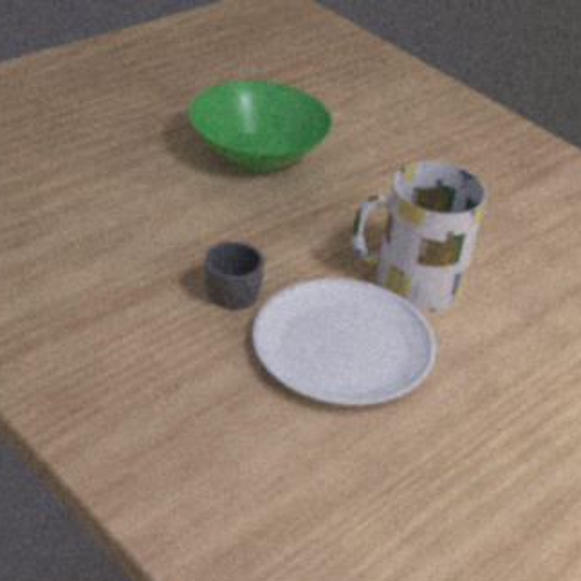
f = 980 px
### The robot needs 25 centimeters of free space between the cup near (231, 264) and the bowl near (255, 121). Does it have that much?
no

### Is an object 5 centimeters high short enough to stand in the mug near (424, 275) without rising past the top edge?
yes

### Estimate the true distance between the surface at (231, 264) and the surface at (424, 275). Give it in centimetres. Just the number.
17

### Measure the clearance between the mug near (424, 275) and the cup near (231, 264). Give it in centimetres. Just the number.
8

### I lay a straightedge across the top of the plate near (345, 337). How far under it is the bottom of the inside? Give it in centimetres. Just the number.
1

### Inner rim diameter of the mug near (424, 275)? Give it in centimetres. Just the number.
8

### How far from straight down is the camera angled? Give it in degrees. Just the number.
50

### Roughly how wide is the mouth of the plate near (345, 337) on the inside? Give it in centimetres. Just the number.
15

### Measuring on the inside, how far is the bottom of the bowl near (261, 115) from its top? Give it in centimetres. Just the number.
4

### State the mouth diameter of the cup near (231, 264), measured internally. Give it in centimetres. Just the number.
4

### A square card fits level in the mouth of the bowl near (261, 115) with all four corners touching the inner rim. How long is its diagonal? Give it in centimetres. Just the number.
14

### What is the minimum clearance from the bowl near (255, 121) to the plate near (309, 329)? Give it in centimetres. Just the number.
16

